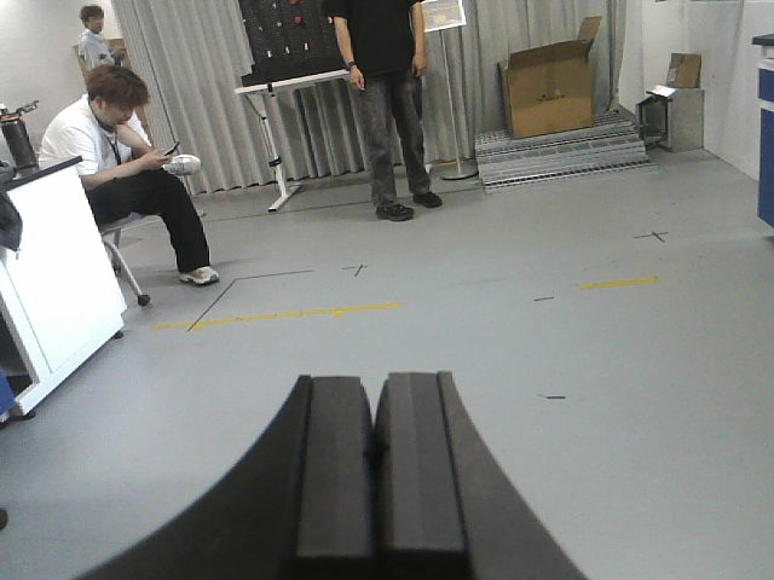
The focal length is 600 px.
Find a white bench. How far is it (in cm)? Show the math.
Position in the image: (48, 277)
Endpoints: (36, 178), (76, 369)
Size in pixels = √((76 - 36)² + (369 - 178)²) = 195 px
Actual size ≈ 70.6 cm
Distance from the camera = focal length · actual size / size in pixels = 600 · 70.6 / 195 = 217.2 cm
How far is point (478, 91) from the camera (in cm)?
431.3
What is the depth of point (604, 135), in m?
3.638
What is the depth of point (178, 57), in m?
4.515
